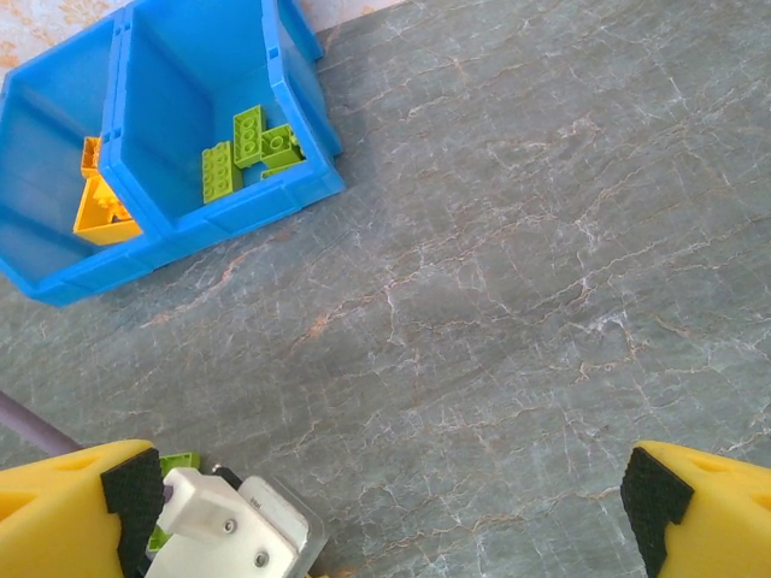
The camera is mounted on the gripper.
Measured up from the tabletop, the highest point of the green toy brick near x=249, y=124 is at 2.1 cm.
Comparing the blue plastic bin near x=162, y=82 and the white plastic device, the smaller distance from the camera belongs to the white plastic device.
